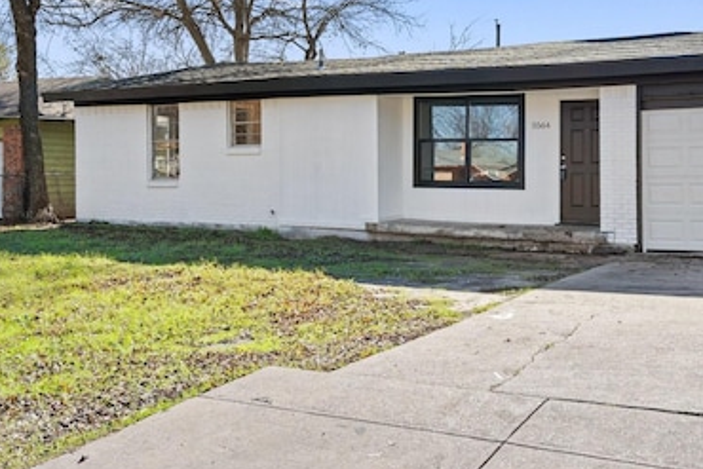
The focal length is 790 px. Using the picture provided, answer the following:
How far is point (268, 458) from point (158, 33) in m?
23.7

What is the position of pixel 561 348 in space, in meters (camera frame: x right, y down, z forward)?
(1.47, 0.79, 5.51)

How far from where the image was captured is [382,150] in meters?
13.4

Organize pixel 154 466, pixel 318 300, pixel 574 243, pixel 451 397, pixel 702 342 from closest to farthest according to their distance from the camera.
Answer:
pixel 154 466 → pixel 451 397 → pixel 702 342 → pixel 318 300 → pixel 574 243

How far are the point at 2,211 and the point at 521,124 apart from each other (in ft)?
45.7

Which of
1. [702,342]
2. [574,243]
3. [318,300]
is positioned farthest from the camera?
[574,243]

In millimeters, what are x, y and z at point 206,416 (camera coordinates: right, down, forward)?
(-783, 983, 4330)

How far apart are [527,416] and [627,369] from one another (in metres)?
1.18

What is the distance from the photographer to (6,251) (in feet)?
39.9

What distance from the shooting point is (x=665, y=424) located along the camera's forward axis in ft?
12.7

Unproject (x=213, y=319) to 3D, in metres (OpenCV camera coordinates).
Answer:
(-1.20, 0.74, 6.94)

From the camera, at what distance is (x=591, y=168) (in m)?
12.3

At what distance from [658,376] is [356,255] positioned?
708 cm

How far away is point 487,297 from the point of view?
791 cm

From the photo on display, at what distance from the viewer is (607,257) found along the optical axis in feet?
36.2

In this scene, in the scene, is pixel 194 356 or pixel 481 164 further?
pixel 481 164

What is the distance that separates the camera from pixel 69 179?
21.3 meters

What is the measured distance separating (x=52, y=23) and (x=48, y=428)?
17401 mm

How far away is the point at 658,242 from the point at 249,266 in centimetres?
585

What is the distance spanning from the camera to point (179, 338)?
6245mm

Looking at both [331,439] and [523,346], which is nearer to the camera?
[331,439]

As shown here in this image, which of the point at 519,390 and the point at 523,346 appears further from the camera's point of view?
the point at 523,346

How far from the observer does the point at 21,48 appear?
58.8ft
